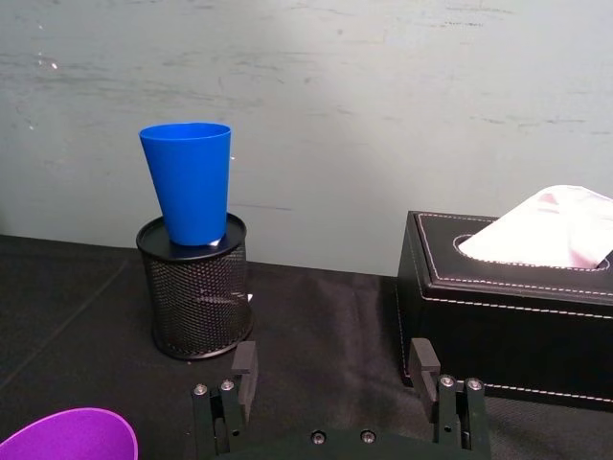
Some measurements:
Depth reading at the point at column 101, row 377? A rough figure will do. Reply in plain English.

Measured from the camera, the point at column 101, row 377 is 288 millimeters away.

Estimate the distance between the camera and the point at column 237, row 118. A rough figure will do. Reply in plain English.

The point at column 237, row 118 lies at roughly 639 millimeters from the camera.

I'm wondering how far the point at column 101, row 377 is from the point at column 534, row 437. A rough figure will do. Reply in plain English.

The straight-line distance between the point at column 534, row 437 and the point at column 101, row 377 is 318 millimeters.

need distance the point at column 28, row 329 to the point at column 237, row 118
A rough figure will do. Reply in plain English.

The 3D distance between the point at column 28, row 329 and the point at column 237, row 118 comes to 434 millimeters.

So how far away from us is the point at column 144, row 199 in this picture? A rough figure will do. Reply in plain English.

The point at column 144, row 199 is at a depth of 748 millimeters.

